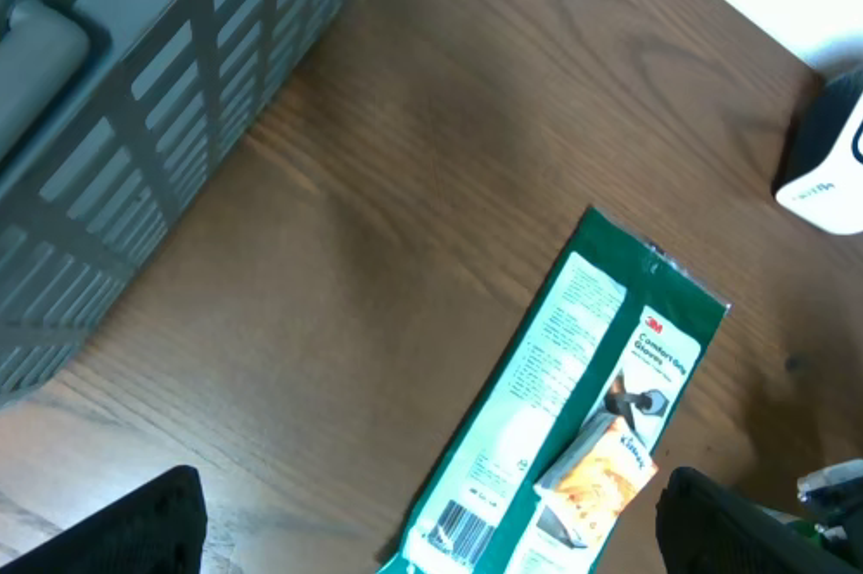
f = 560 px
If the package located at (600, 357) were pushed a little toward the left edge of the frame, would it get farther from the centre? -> No.
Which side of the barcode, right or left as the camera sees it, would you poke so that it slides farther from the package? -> Right.
